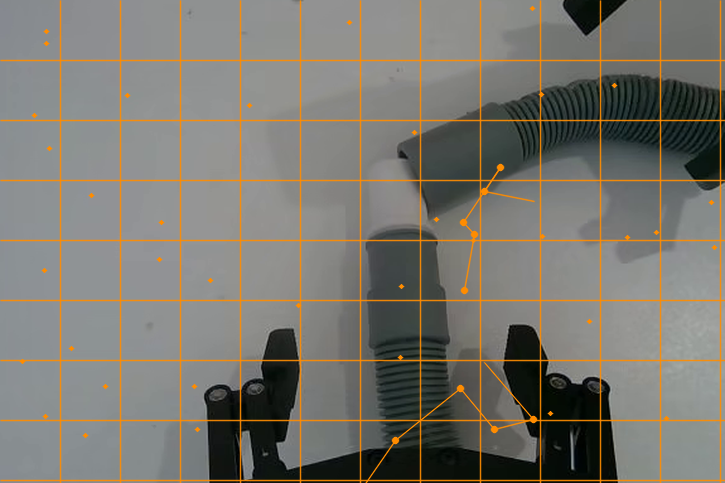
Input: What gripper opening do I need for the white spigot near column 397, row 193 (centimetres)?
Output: 1.6 cm
